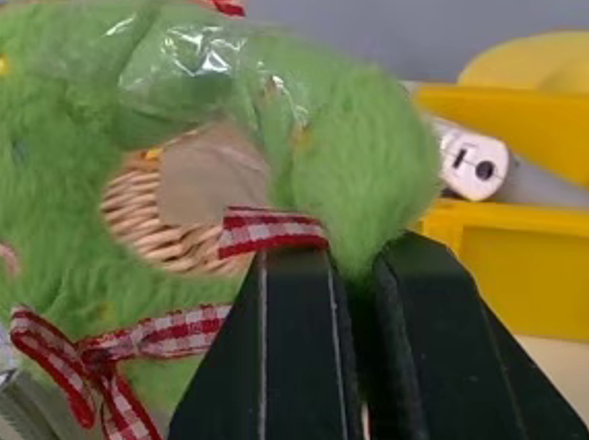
[request] In this picture, how far from the camera is the green plush keychain @ [149, 174]? Give it in cm.
[reply] 11.7 cm
[request] Where along the depth axis is the spot at pixel [135, 321], counting from the camera? Give it in cm.
[reply] 12.1 cm
[request] Between the spot at pixel [381, 242] and the green plush keychain @ [149, 174], how far is it? Give it in cm.
[reply] 4.1 cm
[request] I need the actual distance from the spot at pixel [9, 98] to the spot at pixel [205, 83], not the on-screen one. Give it in cm.
[reply] 2.8 cm
[request] The spot at pixel [87, 381] — depth? Give it in cm.
[reply] 11.6 cm
[request] Estimate the distance between the camera and the spot at pixel [381, 242]. Give it in cm.
[reply] 9.1 cm
[request] How much distance separates the camera from the spot at pixel [205, 83]? Give it in cm.
[reply] 11.1 cm
[request] What's the distance from my viewpoint to the spot at pixel [180, 176]? Give it in cm.
[reply] 11.7 cm
